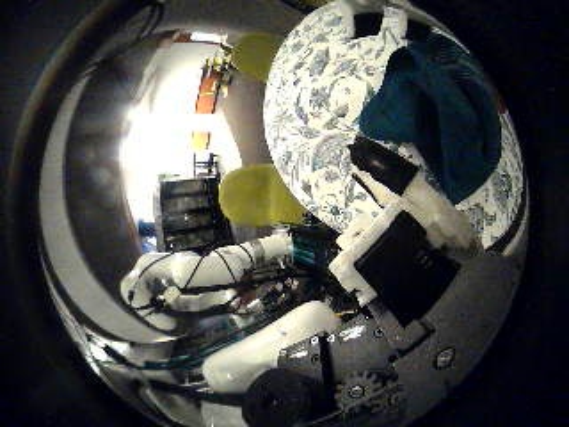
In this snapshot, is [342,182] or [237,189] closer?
[342,182]

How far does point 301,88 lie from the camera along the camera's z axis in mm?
330

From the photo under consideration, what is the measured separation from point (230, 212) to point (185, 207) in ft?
10.286

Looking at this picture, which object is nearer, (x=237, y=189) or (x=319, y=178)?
(x=319, y=178)

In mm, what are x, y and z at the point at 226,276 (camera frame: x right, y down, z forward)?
(-154, 181, 335)

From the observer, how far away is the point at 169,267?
30.6cm

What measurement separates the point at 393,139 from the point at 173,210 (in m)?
4.165

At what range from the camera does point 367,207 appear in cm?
25.9

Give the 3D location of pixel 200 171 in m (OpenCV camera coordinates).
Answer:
(-2.589, -1.235, 3.768)

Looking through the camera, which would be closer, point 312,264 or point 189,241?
point 312,264

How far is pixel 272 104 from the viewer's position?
1.447ft

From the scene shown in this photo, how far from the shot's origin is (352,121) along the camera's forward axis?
24.5 cm

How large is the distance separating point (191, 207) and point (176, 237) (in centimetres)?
91.9

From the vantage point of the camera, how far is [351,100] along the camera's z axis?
0.761 feet

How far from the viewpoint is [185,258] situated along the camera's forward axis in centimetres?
30.5

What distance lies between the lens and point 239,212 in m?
1.033

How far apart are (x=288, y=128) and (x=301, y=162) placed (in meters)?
0.132
